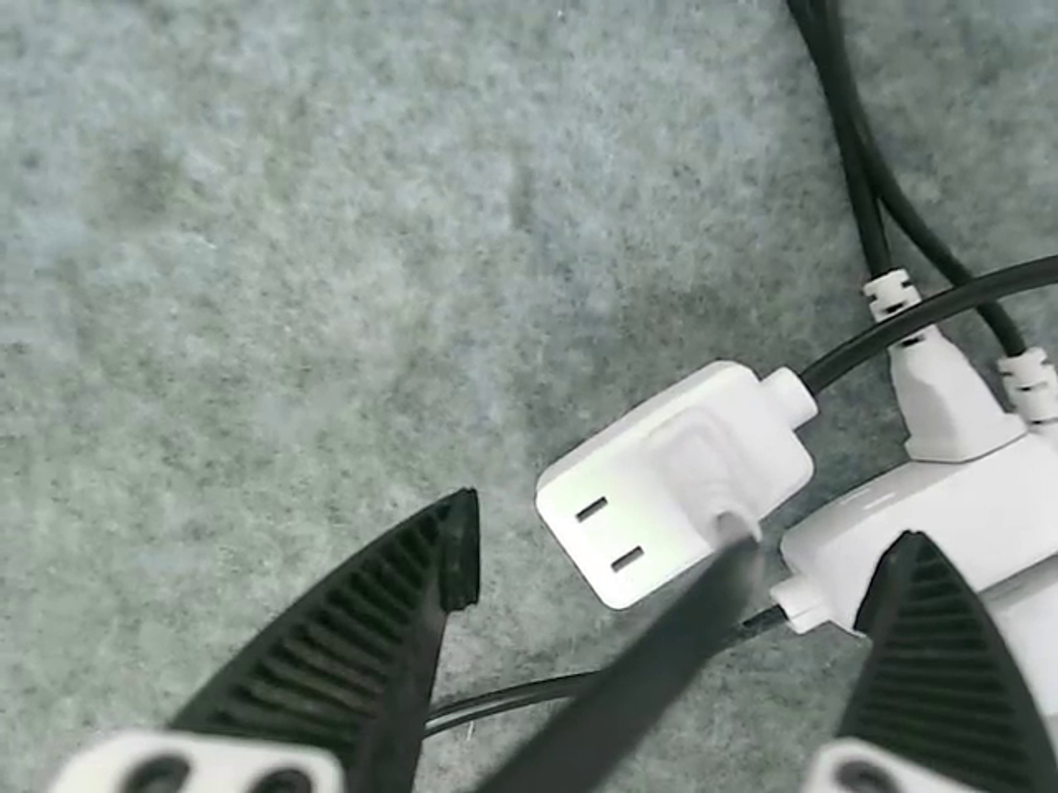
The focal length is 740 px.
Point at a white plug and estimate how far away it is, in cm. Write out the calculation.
Position in the image: (681, 478)
Endpoints: (565, 550), (813, 401)
Apparent span = sqrt((813 - 565)^2 + (550 - 401)^2) = 289 px
True span: about 5.8 cm
Distance = focal length * true span / apparent span = 740 * 5.8 / 289 = 14.9 cm
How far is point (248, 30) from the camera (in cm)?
15.4
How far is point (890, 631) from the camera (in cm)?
9.7
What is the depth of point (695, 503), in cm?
14.3
